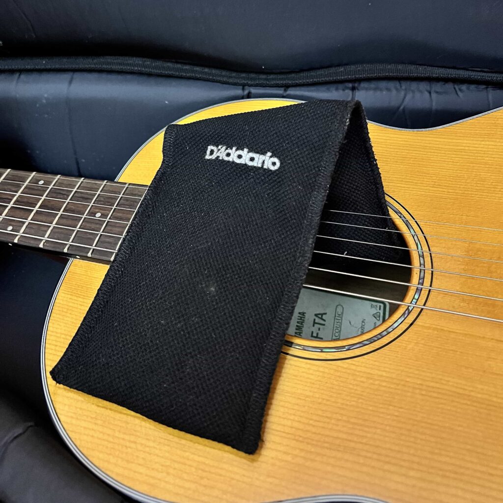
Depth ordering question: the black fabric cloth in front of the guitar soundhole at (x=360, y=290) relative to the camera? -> Yes
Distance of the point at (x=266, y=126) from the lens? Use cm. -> About 33.4 cm
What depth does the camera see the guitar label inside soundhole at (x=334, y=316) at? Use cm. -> About 37.9 cm
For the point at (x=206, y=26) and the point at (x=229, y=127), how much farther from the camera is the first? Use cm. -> About 5.4 cm
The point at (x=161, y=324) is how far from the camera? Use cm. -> About 31.4 cm
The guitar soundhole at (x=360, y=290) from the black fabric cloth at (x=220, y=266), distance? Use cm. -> About 10.4 cm
